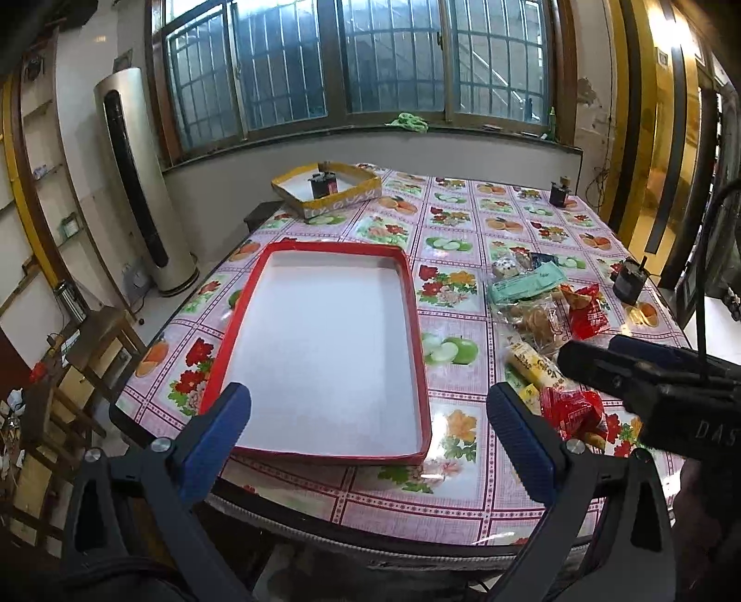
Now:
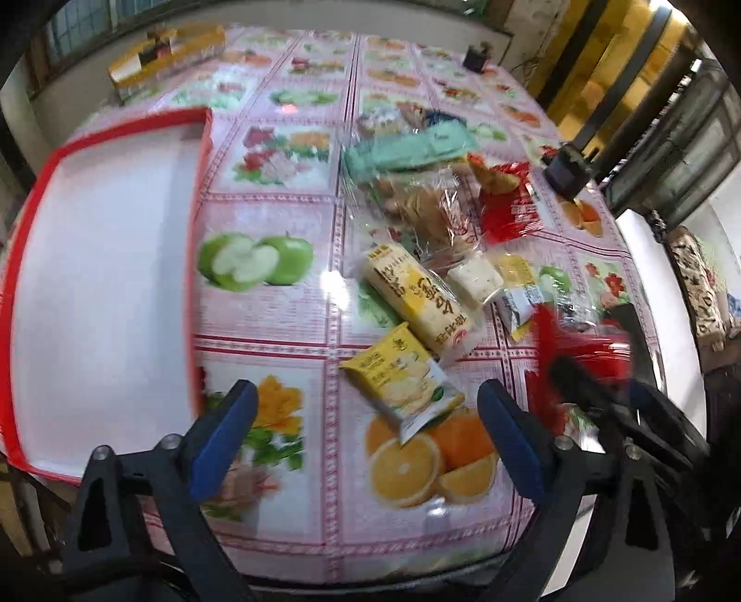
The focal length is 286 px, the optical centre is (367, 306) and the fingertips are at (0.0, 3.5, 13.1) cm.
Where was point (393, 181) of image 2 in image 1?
[519, 306]
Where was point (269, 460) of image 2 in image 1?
[455, 454]
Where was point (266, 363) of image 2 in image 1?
[455, 403]
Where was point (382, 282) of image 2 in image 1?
[518, 362]
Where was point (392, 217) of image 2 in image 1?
[519, 329]
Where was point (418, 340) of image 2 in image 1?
[538, 392]
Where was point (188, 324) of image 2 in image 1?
[418, 379]
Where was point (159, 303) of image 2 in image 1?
[389, 365]
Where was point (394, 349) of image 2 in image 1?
[527, 394]
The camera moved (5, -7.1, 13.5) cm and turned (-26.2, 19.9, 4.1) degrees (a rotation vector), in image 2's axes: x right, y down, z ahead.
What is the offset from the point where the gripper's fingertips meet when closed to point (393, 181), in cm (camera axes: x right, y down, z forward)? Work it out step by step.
Match in image 1: (519, 306)
Lens distortion: too large to triangulate
Depth by eye ~ 20.9 cm
Right of the camera ~ 2.0 cm
Down from the camera ~ -9.8 cm
From the fingertips = (right, down, depth) - fingertips = (2.0, -9.8, 20.9) - (0.0, 3.5, 13.1) = (2.0, -13.3, 7.8) cm
Would the fingertips close on that exact spot? no
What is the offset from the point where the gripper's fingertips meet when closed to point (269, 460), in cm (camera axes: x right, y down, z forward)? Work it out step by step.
Match in image 1: (455, 454)
Lens distortion: large, but it mostly cancels out here
With the camera's turn undone = (455, 454) rotated by (26.2, -19.9, -4.1) degrees = (352, 306)
Parallax in y = 306 - 460 = -154 px
Pixels from centre = 306 - 306 = 0 px
Depth = (focal length * move down - pixels from centre * move ahead) / parallax = (286 * (-7.1) - 0 * 13.5) / (-154) = (-2030.6 - 0) / (-154) = -2030.6 / (-154) = 13.2 cm
Right of the camera ~ -5.3 cm
Down from the camera ~ 8.3 cm
From the fingertips = (right, down, depth) - fingertips = (-5.3, 8.3, 13.2) - (0.0, 3.5, 13.1) = (-5.3, 4.8, 0.1) cm
Would the fingertips close on that exact spot? no
